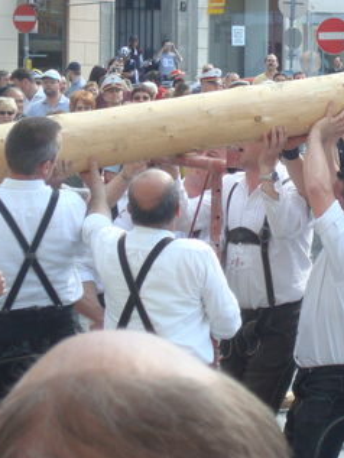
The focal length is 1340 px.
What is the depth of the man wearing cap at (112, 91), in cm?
1184.4
